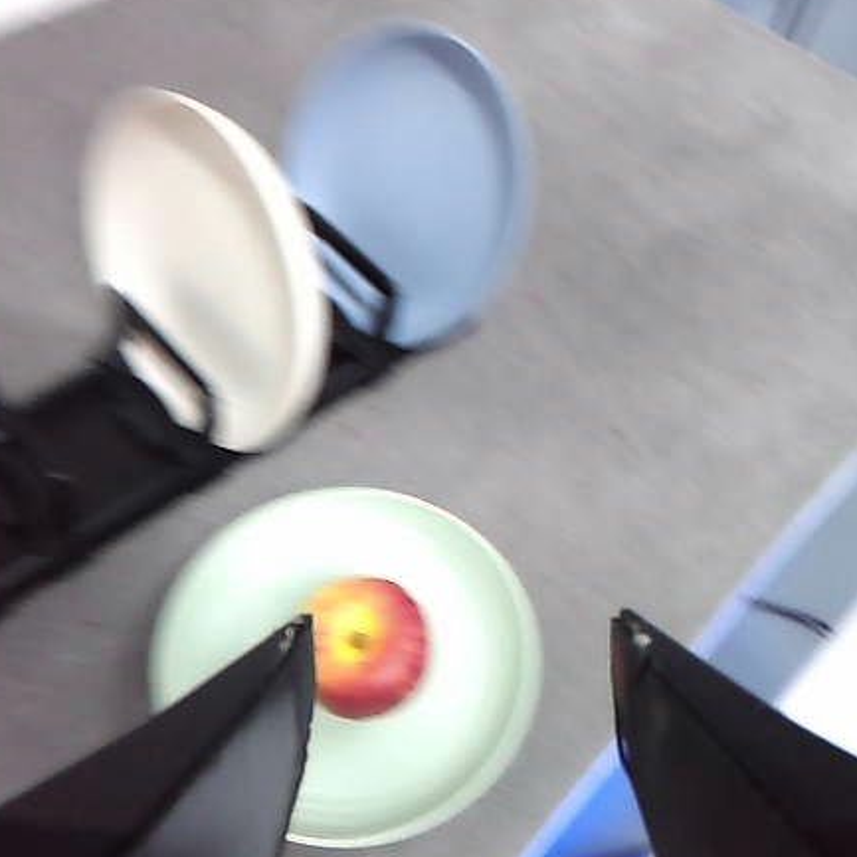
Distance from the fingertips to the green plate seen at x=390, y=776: 36.4 centimetres.
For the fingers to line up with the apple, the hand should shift 4.9 centimetres to the left.
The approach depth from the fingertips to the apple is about 27.8 centimetres.
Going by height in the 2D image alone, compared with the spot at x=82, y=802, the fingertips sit higher.
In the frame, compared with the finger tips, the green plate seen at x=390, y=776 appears lower.
